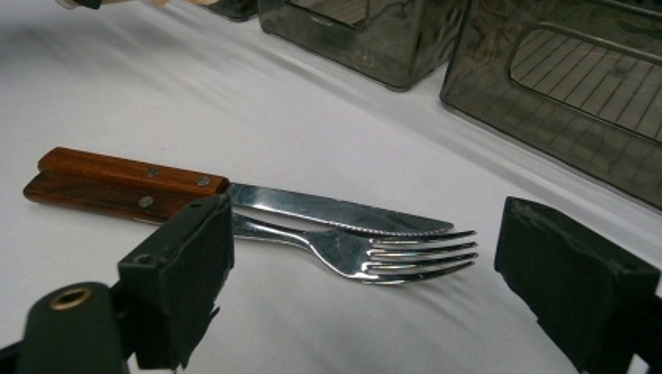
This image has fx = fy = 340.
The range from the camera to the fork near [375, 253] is 14.3 cm.
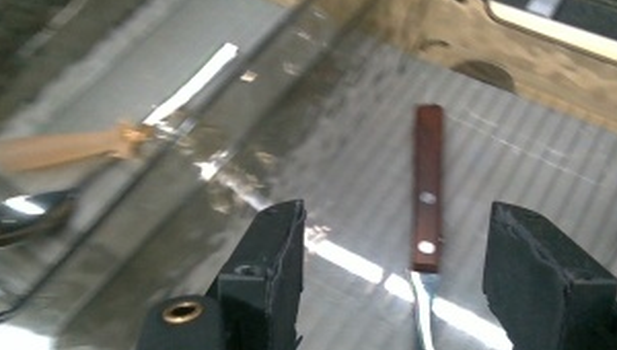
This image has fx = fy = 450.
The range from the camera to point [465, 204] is 22.6 cm.
